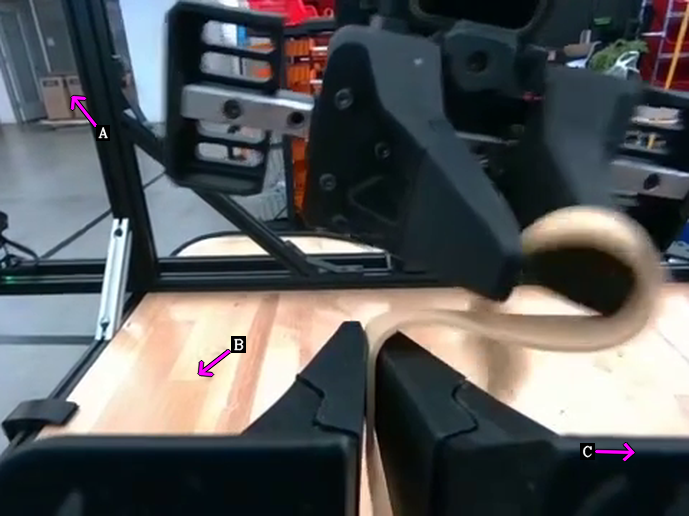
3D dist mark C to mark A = 244 inches
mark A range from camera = 200 inches
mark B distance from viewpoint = 18 inches
